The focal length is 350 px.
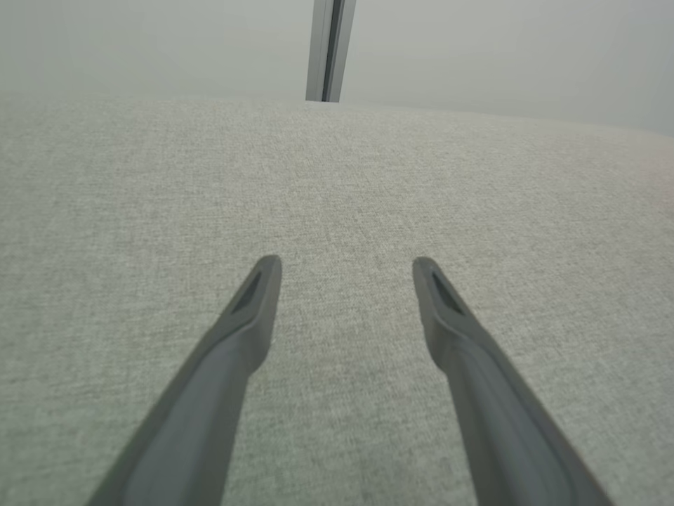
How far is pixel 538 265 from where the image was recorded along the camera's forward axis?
0.570ft

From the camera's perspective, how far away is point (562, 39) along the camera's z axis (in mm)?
606

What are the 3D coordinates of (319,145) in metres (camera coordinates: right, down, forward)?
(-0.012, -0.075, 0.239)

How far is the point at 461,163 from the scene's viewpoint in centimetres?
24.7

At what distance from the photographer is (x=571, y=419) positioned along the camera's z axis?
0.393ft

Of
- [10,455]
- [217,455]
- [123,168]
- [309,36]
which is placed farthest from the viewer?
[309,36]

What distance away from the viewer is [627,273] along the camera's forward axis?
17.9 cm

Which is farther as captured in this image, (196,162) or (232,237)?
(196,162)

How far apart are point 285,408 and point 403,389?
4.1 cm

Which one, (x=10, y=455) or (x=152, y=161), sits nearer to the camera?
(x=10, y=455)

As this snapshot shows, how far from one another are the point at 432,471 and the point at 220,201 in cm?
15.0

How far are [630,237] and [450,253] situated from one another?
0.13 meters

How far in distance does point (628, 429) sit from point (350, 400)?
10.5 cm

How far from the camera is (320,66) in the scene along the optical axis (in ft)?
1.90

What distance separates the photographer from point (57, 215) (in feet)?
0.53

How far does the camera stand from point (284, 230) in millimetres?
169

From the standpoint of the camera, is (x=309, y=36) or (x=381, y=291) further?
(x=309, y=36)

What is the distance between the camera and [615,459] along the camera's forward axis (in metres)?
0.11

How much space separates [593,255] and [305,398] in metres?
0.18

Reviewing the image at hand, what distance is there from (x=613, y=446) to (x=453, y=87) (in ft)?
2.20

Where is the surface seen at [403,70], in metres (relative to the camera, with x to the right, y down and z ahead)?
(0.120, -0.332, 0.607)

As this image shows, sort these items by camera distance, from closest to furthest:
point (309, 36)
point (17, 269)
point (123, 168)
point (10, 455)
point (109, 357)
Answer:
point (10, 455), point (109, 357), point (17, 269), point (123, 168), point (309, 36)

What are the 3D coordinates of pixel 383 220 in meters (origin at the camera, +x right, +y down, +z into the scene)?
(0.025, -0.018, 0.184)
